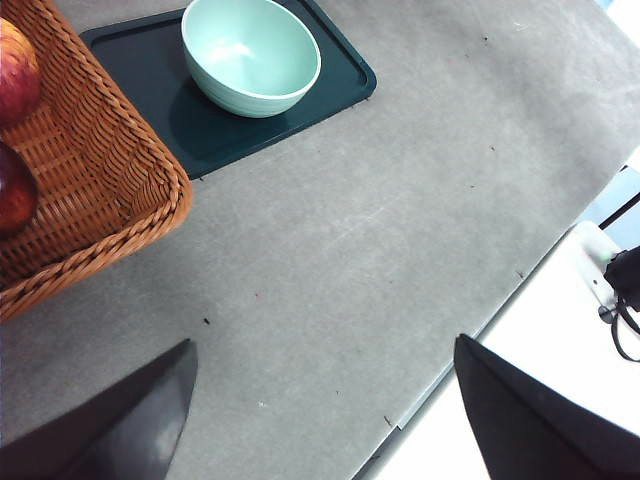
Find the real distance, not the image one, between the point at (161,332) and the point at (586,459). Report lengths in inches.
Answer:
11.8 in
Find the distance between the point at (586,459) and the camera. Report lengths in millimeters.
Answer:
69 mm
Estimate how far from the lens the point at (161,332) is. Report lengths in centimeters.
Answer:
32.2 cm
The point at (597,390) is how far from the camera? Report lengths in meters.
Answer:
0.444 m
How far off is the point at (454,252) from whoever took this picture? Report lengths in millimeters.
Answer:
452 mm
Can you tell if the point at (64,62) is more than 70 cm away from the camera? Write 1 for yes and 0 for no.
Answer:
0
